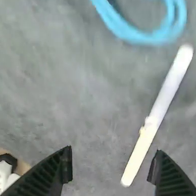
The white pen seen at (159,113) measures 13 millimeters across.
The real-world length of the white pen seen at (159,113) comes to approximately 149 millimeters.
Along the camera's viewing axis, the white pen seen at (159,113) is 204 millimeters out.
